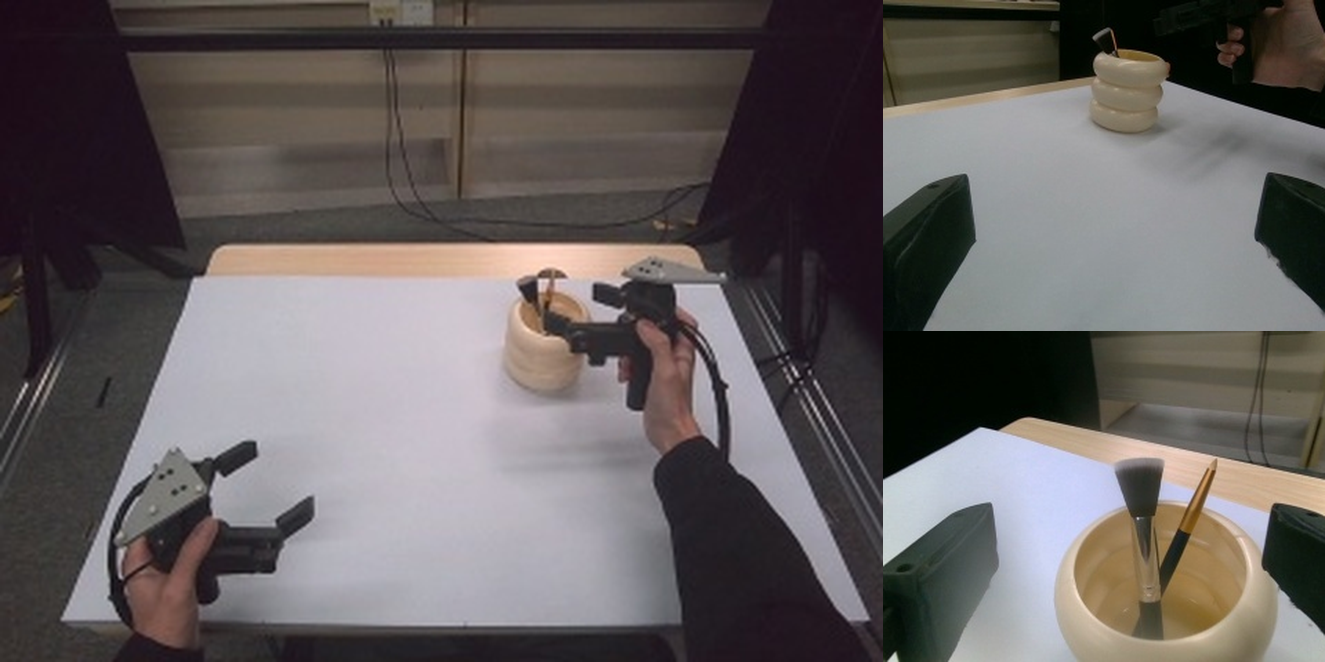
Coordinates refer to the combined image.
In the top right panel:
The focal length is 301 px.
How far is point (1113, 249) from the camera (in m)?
0.23
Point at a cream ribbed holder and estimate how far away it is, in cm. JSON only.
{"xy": [1126, 88], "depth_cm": 39.3}
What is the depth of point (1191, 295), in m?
0.20
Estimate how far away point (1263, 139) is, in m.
0.46
